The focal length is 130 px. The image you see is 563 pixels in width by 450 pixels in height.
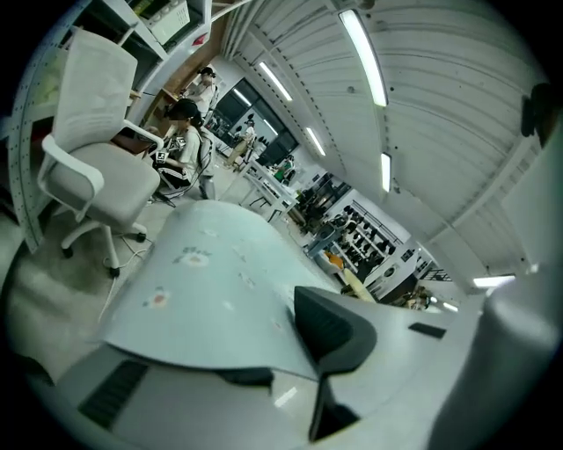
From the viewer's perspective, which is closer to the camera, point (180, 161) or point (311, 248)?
point (180, 161)

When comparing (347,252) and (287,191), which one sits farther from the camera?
(347,252)

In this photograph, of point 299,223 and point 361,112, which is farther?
point 299,223

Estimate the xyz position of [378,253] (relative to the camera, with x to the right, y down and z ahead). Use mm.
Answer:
(2637, 800, 3104)

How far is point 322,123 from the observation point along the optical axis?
3.156m

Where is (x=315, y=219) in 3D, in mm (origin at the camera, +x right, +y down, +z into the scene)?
(1223, -186, 4762)

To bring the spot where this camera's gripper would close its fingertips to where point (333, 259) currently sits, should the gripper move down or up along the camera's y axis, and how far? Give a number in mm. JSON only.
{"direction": "down", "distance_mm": 874}

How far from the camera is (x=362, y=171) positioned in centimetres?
366.2

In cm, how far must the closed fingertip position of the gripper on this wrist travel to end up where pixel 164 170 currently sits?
127.2

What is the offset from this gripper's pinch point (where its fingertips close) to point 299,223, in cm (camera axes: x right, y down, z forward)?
(68.9, -8.0, 510.5)

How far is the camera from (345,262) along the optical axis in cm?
369.0

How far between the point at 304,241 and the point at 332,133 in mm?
3283

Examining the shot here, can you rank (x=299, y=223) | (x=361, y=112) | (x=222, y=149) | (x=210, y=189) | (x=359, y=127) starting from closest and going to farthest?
1. (x=210, y=189)
2. (x=361, y=112)
3. (x=359, y=127)
4. (x=222, y=149)
5. (x=299, y=223)

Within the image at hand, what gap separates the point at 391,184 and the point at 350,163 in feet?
5.206

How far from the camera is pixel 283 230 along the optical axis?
3151mm

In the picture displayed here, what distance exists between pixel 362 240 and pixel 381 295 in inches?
132.20

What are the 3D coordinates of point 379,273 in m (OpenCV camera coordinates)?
(2.821, 1.435, 3.193)

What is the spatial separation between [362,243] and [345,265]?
2.748 feet

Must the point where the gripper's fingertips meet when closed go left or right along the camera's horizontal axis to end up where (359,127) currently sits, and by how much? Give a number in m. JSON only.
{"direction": "right", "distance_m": 1.665}

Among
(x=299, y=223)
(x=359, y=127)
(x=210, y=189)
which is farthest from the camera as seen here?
(x=299, y=223)

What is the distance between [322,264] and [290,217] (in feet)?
8.269

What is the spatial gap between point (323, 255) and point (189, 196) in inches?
121.78

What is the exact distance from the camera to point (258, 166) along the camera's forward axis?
1598mm

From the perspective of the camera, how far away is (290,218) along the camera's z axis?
493.0 cm

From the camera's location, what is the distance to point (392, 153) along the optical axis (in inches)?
79.84

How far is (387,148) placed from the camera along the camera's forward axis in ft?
6.775

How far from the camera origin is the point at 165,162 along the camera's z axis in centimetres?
79.1
